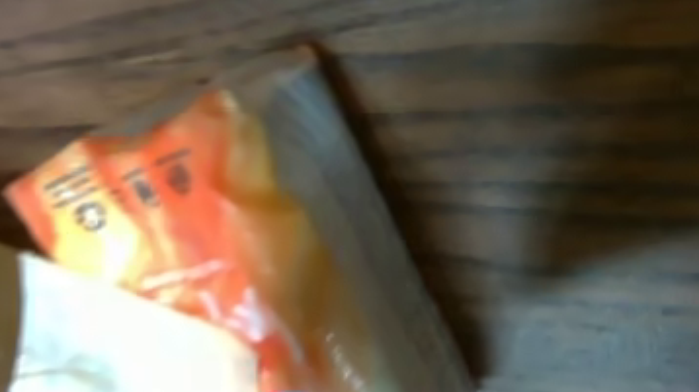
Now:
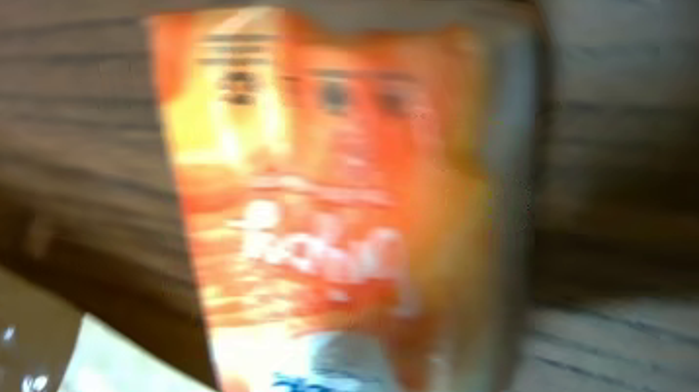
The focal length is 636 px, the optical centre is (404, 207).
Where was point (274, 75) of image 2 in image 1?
moved
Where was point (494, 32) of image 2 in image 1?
moved
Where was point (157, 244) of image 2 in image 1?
hidden
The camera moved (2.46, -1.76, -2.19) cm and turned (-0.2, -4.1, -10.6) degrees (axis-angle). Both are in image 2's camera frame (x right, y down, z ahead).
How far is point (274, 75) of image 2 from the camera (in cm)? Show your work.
Match in image 1: it moved, so can't triangulate
Depth: about 8.4 cm
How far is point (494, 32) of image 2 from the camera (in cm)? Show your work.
Match in image 1: it moved, so can't triangulate
Depth: about 8.3 cm
